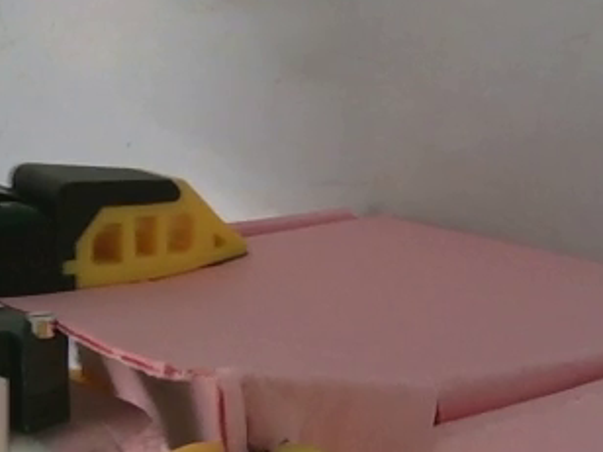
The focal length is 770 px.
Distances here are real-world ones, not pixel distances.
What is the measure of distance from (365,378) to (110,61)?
0.299m

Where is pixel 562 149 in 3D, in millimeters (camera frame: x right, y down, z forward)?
(77, -23, 232)

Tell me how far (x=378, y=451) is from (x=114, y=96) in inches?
11.71

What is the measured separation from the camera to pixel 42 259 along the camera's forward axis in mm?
172

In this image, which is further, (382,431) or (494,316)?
(494,316)

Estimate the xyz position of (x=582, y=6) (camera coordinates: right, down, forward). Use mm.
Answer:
(80, -63, 224)

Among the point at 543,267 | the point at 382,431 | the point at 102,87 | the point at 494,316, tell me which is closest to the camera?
the point at 382,431

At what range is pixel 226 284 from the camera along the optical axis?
181mm

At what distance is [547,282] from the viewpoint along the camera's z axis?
0.191 metres

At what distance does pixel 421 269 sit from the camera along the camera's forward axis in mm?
198

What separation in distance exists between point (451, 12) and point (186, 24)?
0.130 meters

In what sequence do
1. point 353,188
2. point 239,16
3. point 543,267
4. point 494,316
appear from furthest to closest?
1. point 239,16
2. point 353,188
3. point 543,267
4. point 494,316

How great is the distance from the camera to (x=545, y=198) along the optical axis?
0.776ft

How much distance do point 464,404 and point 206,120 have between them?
0.764 ft

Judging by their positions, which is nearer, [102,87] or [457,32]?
[457,32]

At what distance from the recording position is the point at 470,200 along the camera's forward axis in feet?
0.829

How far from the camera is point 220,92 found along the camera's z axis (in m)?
0.324

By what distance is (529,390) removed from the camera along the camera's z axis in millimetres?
128

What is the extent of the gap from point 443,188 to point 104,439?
16.3 centimetres

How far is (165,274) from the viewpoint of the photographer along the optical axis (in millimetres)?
195

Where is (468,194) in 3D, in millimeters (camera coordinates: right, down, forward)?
(54, -10, 253)

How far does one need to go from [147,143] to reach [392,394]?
0.269 m

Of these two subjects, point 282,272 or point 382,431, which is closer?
point 382,431
